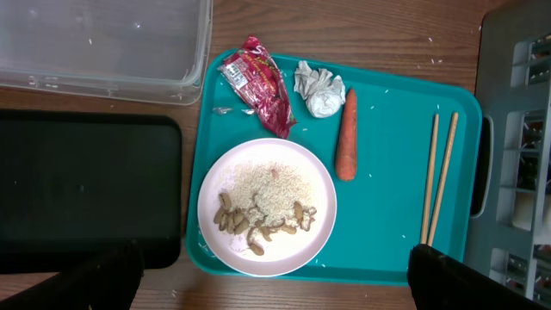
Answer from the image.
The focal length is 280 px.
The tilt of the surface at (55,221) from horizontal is 1 degree.
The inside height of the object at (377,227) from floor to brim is 13 mm.
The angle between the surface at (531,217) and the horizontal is 89 degrees.
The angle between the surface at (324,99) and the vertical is 78 degrees.
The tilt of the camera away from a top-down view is 8 degrees.
